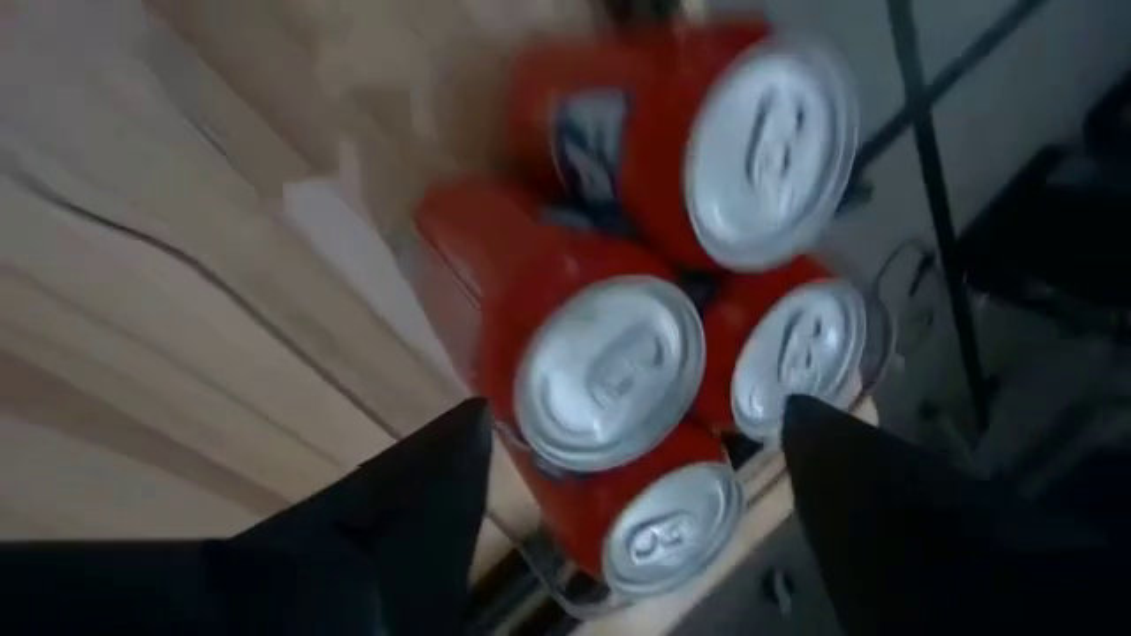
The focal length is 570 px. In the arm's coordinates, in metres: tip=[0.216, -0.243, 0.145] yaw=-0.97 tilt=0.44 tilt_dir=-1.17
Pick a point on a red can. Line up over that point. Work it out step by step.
Red can: pixel (578, 334)
Where the gripper would land: (563, 351)
Offset right in the image ~ 0.004 m
Offset up in the image ~ 0.004 m
Image right, in the arm's axes = (cos(yaw), sin(yaw)) = (cos(-0.97), sin(-0.97)) = (0.565, -0.825)
Image up, in the arm's axes = (-sin(yaw), cos(yaw)) = (0.825, 0.565)
Move = offset right * image right + offset up * image up = 0.004 * (0.565, -0.825) + 0.004 * (0.825, 0.565) = (0.006, -0.001) m
Target = tip + move = (0.216, -0.243) + (0.006, -0.001) = (0.222, -0.244) m
Length of the move = sqrt(0.006**2 + (-0.001)**2) = 0.006 m
Lined up before moving (within 0.02 m)? 0.006 < 0.02, so yes
